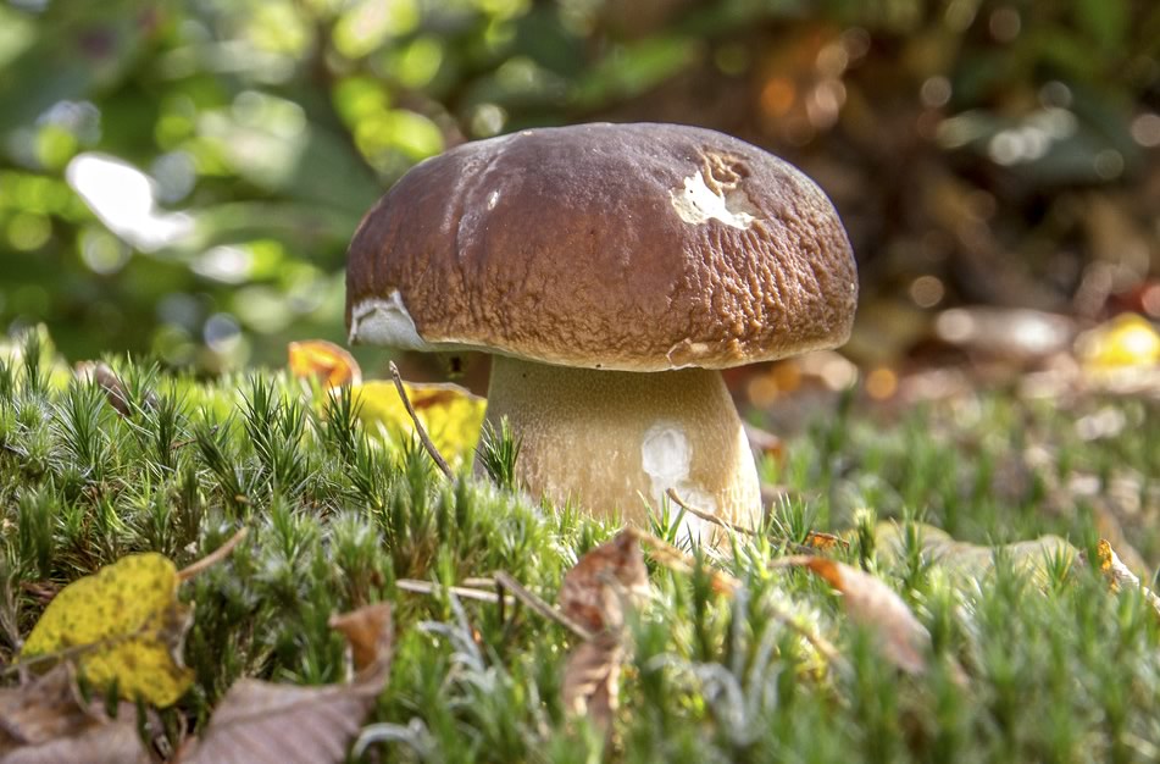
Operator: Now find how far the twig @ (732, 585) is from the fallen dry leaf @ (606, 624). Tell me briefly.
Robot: 2.9 cm
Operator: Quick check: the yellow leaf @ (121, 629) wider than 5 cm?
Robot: Nope.
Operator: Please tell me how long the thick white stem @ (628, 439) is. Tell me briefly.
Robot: My estimate is 7.4 cm.
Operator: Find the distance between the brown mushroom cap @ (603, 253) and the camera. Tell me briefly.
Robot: It's roughly 36.3 cm from the lens.
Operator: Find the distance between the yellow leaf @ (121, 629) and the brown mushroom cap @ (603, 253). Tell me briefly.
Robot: roughly 14.2 cm
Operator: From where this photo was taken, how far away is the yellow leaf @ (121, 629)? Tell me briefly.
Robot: I'd say 29.1 cm.
